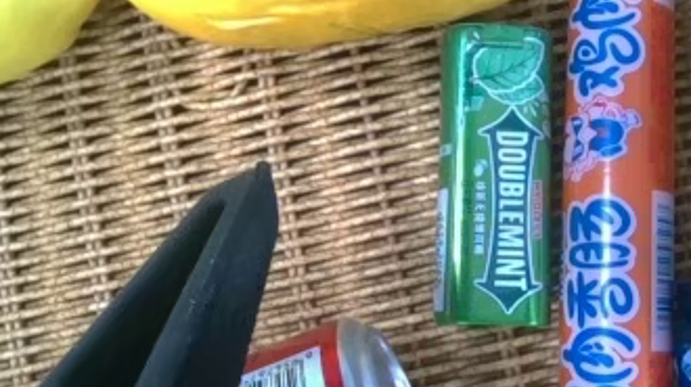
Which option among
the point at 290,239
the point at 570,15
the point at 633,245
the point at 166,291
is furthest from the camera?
the point at 290,239

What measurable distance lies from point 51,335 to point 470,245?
0.130 meters

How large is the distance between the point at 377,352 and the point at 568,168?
70 millimetres

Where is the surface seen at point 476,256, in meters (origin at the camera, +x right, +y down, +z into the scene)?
(0.035, 0.016, 0.175)

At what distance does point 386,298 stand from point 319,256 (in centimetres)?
2.4

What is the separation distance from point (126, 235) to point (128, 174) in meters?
0.019

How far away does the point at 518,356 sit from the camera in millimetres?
191

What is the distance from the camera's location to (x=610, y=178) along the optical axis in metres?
0.166

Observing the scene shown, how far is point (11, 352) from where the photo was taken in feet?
0.718

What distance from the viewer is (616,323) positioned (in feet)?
0.519

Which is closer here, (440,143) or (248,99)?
(440,143)

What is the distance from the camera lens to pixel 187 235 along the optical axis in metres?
0.112

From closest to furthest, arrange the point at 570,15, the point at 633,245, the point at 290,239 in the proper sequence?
the point at 633,245, the point at 570,15, the point at 290,239

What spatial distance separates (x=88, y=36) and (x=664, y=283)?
0.188m

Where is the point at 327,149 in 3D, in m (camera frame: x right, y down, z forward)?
(-0.004, -0.013, 0.211)

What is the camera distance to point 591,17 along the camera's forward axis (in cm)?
17.7

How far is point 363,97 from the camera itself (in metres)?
0.211

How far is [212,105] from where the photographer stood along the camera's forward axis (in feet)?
0.721

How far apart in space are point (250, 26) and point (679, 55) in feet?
0.420

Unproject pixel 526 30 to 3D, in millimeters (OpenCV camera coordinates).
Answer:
(50, -45, 184)

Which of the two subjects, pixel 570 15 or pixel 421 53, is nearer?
pixel 570 15

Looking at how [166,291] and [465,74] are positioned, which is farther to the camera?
[465,74]

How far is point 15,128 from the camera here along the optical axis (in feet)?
0.755
